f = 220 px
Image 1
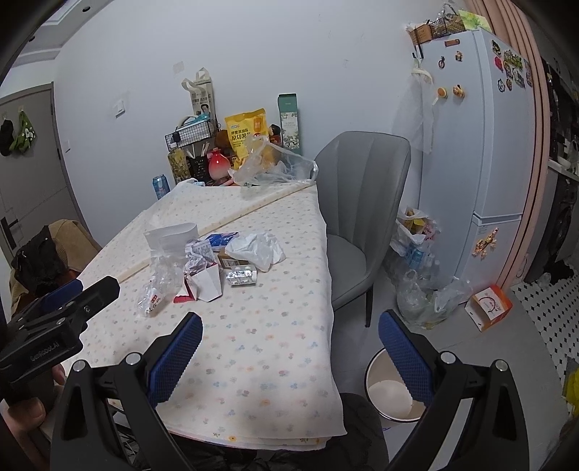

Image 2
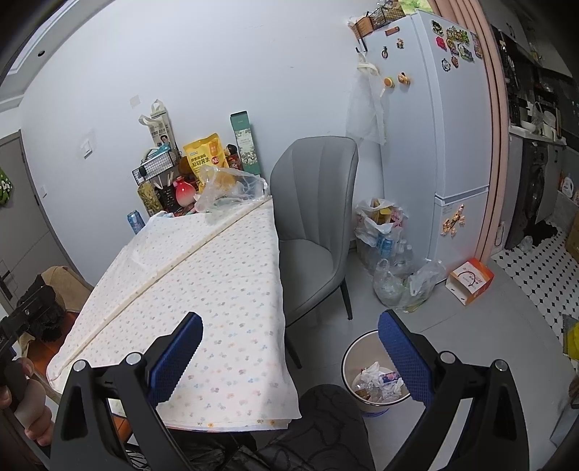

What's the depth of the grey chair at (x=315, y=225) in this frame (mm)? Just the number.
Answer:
976
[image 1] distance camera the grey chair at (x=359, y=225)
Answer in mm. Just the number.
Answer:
866
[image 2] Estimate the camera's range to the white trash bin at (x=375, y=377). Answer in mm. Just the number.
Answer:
653
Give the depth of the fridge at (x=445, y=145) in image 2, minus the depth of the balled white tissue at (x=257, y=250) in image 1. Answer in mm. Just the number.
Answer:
301
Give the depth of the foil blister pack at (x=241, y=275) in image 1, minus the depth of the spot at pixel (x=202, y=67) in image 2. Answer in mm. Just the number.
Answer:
-480
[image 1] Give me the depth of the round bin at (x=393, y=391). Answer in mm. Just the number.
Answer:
571
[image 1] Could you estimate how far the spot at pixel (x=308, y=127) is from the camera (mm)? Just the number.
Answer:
1026
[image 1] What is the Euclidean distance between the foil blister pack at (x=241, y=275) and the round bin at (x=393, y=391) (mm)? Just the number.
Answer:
650
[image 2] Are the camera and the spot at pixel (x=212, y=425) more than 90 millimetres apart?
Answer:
Yes
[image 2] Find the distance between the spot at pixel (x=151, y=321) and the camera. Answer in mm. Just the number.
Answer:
394
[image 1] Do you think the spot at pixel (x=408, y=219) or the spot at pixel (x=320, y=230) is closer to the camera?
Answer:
spot at pixel (x=320, y=230)
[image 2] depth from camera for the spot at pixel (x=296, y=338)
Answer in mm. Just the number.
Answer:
1107
